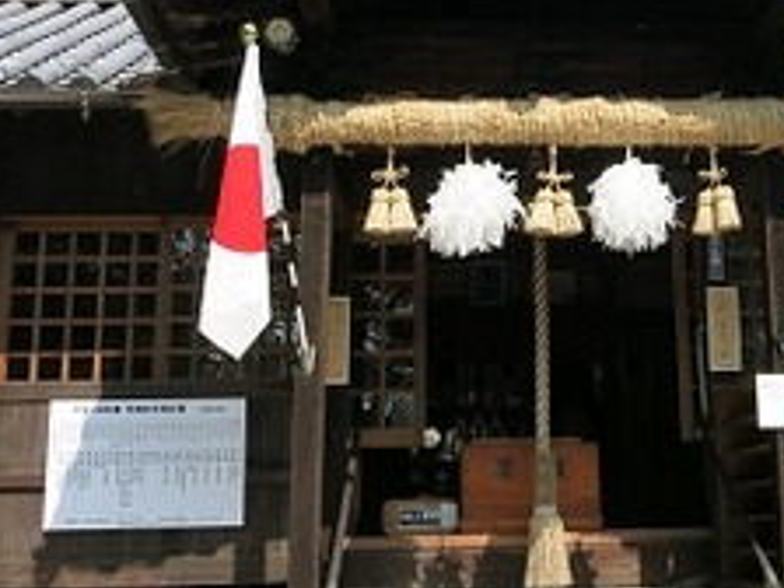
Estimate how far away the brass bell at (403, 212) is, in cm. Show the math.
Opposite edges: (394, 187), (411, 238)
Actual size ≈ 35.3 cm
Apparent size = √((411 − 394)² + (238 − 187)²) = 54 px
Focal length ≈ 1190 px
Depth = focal length × actual size ÷ apparent size = 1190 × 35.3 ÷ 54 = 777.9 cm
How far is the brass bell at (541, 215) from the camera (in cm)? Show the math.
Opposite edges: (546, 186), (536, 236)
Actual size ≈ 33.5 cm
Apparent size = √((546 − 536)² + (236 − 186)²) = 51 px
Depth = focal length × actual size ÷ apparent size = 1190 × 33.5 ÷ 51 = 781.7 cm
